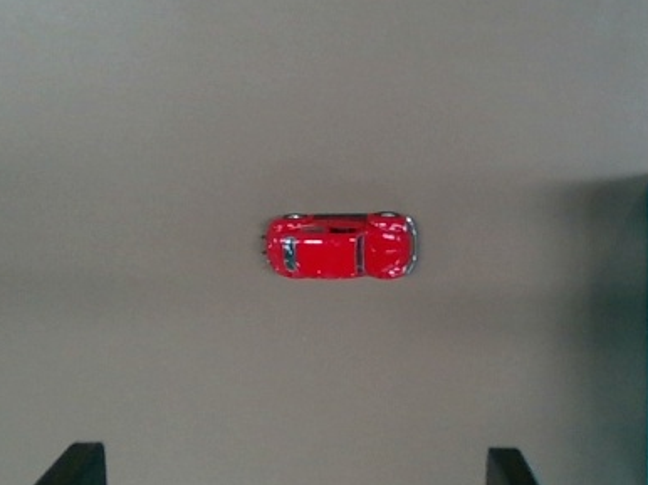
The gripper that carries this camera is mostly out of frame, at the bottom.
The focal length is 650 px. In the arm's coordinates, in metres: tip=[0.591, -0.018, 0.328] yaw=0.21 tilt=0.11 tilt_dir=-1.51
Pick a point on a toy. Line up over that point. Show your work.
Toy: at (309, 247)
Going straight down, the gripper lands at: (332, 208)
Error right in the picture ≈ -0.016 m
Error up in the picture ≈ -0.023 m
Picture right, in the arm's axes = (cos(yaw), sin(yaw)) = (cos(0.21), sin(0.21)) = (0.978, 0.208)
Picture up, in the arm's axes = (-sin(yaw), cos(yaw)) = (-0.208, 0.978)
Move = error right · picture right + error up · picture up = -0.016 · (0.978, 0.208) + (-0.023) · (-0.208, 0.978) = (-0.011, -0.026) m
New position = tip + move = (0.591, -0.018) + (-0.011, -0.026) = (0.580, -0.044) m
Distance to move = √((-0.011)² + (-0.026)²) = 0.028 m
Lined up before moving (within 0.02 m)? 0.028 ≥ 0.02, so no
